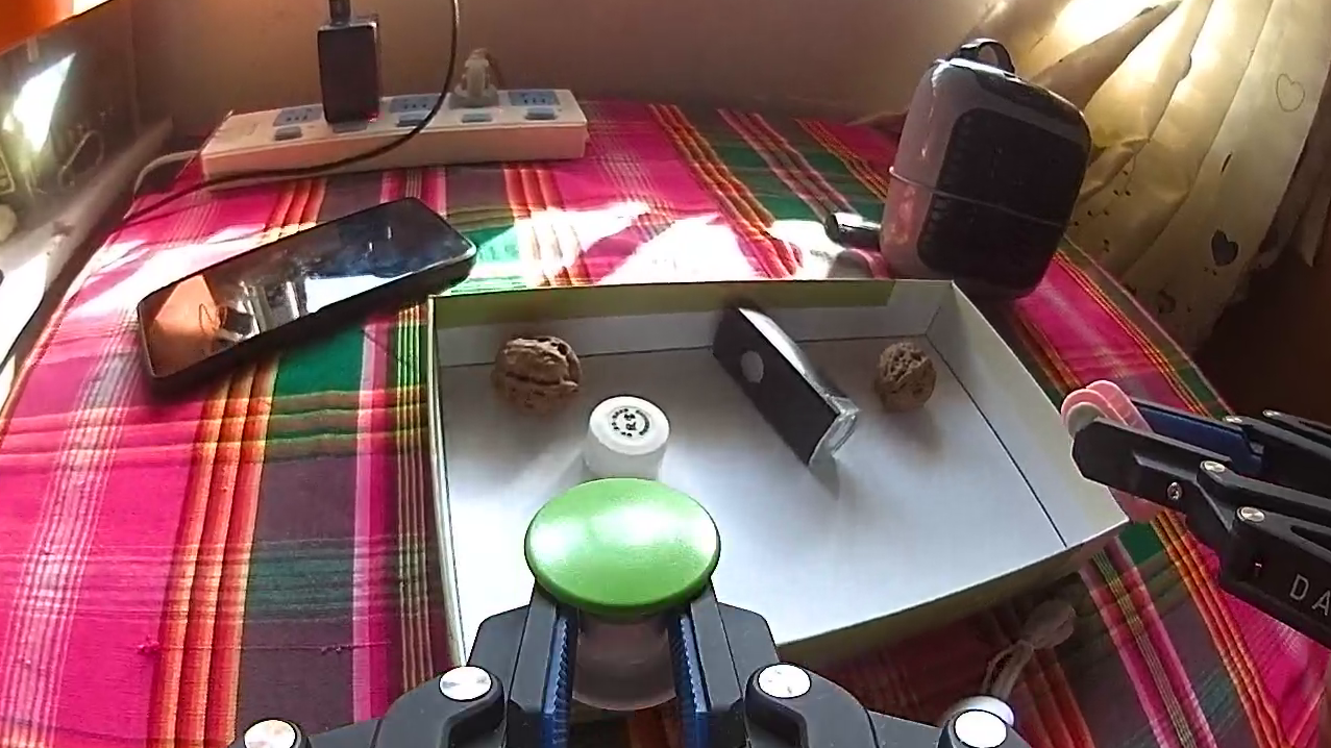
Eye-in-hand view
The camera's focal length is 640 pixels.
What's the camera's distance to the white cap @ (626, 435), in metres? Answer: 0.210m
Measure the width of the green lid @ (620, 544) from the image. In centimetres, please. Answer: 3.2cm
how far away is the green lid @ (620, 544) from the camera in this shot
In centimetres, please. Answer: 10.5cm
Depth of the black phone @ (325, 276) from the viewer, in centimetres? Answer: 26.7cm
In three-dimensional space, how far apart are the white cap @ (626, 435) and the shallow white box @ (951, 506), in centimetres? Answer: 13.3cm
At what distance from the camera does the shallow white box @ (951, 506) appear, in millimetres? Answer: 227mm
